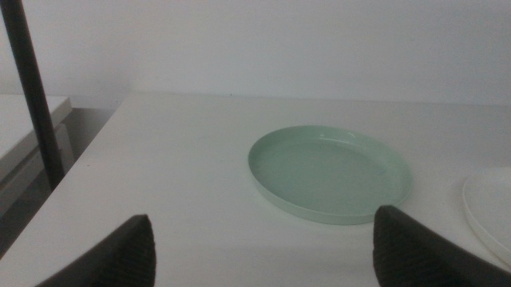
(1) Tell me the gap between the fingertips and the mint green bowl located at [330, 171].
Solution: ~322 millimetres
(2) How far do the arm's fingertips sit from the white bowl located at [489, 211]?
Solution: ~354 millimetres
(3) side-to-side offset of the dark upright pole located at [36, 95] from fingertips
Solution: Left by 229 millimetres
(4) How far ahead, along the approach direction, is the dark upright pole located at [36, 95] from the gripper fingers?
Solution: ~268 millimetres
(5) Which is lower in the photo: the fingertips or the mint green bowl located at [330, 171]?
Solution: The fingertips
